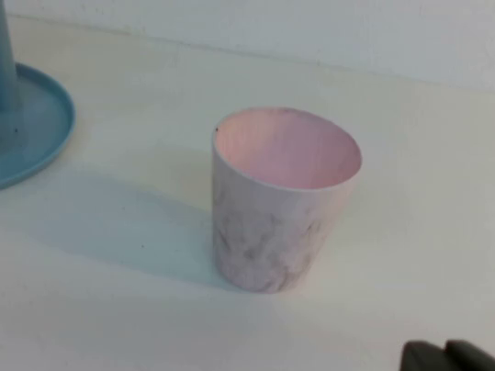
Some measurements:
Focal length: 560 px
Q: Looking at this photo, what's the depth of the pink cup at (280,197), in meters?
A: 0.253 meters
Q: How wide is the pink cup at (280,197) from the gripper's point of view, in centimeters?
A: 6.6 centimeters
